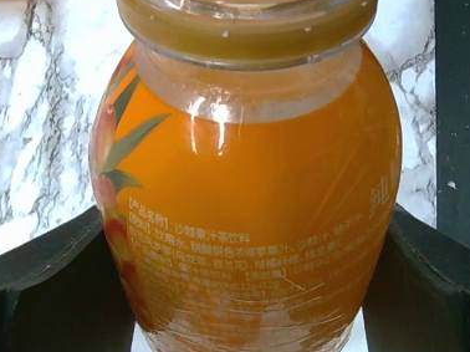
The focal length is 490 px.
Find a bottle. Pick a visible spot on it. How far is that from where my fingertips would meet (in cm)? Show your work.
Where the fingertips would meet: pixel (252, 190), depth ≈ 14.9 cm
Bottle: pixel (246, 144), depth ≈ 7.1 cm
Forward = object depth − fingertip depth = 7.1 − 14.9 = -7.8 cm
Right of the fingertips ≈ 0.3 cm
Down from the fingertips ≈ -1.6 cm
Straight-line distance = √(forward² + right² + down²) = √((-7.8)² + 0.3² + (-1.6)²) = 8.0 cm
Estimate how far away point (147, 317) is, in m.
0.103
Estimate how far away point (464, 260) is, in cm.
8.5
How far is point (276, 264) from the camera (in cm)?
7.8
